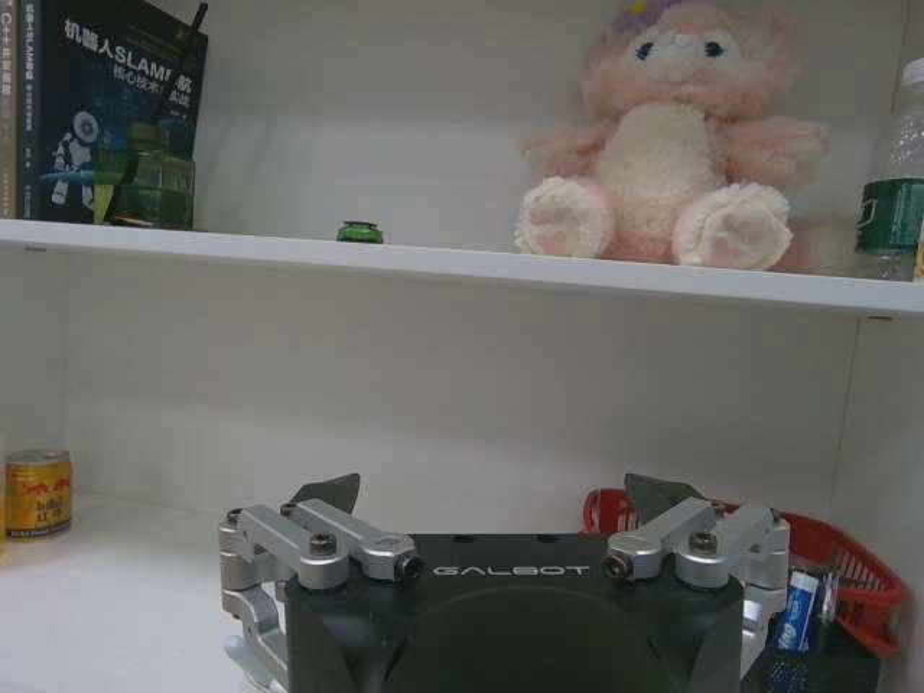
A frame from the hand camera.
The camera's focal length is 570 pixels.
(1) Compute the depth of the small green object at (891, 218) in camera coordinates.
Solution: 43.2 cm
